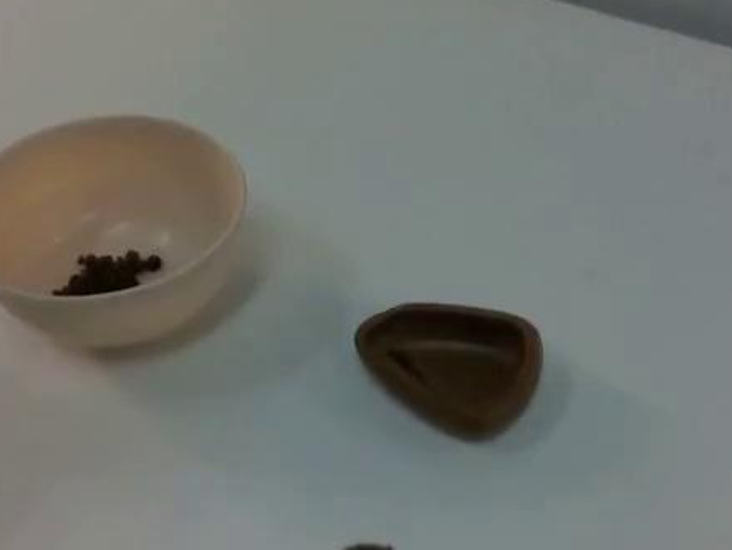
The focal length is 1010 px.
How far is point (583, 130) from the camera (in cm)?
66.1
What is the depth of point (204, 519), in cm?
45.9
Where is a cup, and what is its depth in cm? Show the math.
Position in the image: (451, 365)
Edges: (358, 354), (538, 384)
Span in the image = √((538 − 358)² + (384 − 354)²) = 182 px
Actual span ≈ 9.1 cm
Distance from the camera = focal length × actual span / span in the image = 1010 × 9.1 / 182 = 50.5 cm
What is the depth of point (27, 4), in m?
0.786
